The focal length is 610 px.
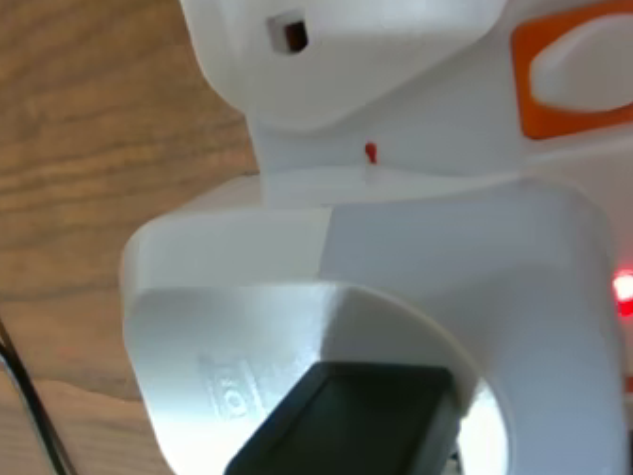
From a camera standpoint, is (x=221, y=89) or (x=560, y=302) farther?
(x=221, y=89)

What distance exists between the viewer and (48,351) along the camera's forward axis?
0.640 ft

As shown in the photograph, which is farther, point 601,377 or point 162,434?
point 162,434

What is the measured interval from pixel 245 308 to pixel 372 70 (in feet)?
0.129

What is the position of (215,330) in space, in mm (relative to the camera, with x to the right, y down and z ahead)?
(-13, 12, 78)

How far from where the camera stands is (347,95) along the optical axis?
93 mm

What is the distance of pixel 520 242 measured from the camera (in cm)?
6.7

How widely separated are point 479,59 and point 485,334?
39 millimetres

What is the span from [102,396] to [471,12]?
0.534ft

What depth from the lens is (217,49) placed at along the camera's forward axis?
98 mm

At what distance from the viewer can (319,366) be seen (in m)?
0.070

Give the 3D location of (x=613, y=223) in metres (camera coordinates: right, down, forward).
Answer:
(0.040, -0.002, 0.089)

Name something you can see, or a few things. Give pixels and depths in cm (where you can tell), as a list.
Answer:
- lit red lamp (628, 289)
- black plug (340, 472): 5.2 cm
- white adapter (398, 302): 6.7 cm
- orange switch (603, 63): 8.3 cm

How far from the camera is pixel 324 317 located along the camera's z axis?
7.0 cm

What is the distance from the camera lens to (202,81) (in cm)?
13.5

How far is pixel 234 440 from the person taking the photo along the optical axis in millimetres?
86

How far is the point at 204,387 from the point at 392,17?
2.23 inches
